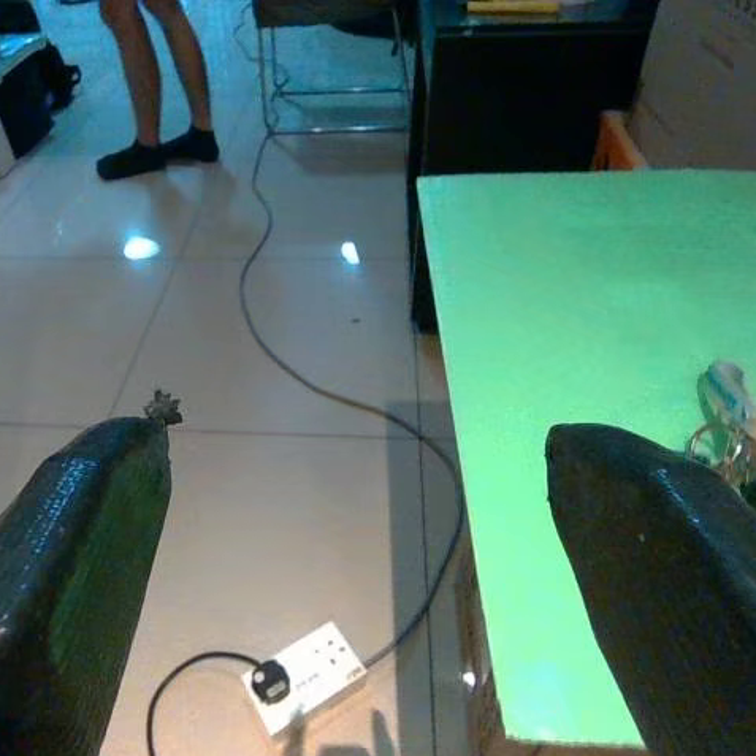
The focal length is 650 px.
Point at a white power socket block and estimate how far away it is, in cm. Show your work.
Pixel: (325, 669)
Endpoints: (284, 648), (321, 707)
Span in pixels = sqrt((321 - 284)^2 + (707 - 648)^2) = 70 px
Real span: about 8.0 cm
Depth = focal length * real span / span in pixels = 650 * 8.0 / 70 = 74.3 cm
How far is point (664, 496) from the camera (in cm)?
7.2
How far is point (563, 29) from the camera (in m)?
0.835
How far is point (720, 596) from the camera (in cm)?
6.2
